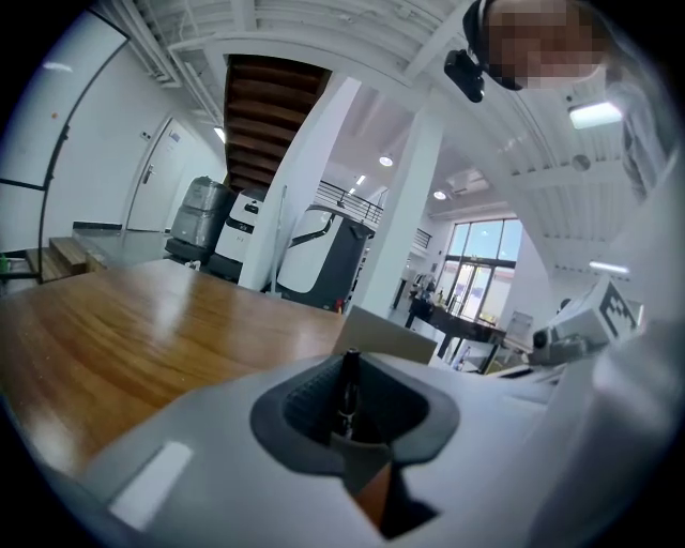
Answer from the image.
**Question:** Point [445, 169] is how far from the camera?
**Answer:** 4.58 m

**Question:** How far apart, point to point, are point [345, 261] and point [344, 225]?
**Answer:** 0.31 m

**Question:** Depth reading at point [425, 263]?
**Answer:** 7.42 m

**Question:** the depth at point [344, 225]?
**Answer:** 1.35 m

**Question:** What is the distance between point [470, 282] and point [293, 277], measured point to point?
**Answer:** 6.98 m

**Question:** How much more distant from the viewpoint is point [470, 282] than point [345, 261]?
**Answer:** 4.21 m

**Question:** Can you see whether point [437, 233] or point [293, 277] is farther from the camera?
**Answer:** point [437, 233]

